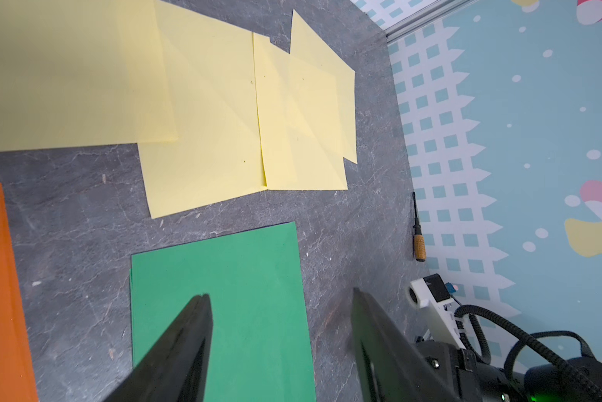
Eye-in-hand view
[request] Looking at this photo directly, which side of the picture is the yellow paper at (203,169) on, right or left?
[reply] Left.
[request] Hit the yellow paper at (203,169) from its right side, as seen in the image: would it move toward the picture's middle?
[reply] No.
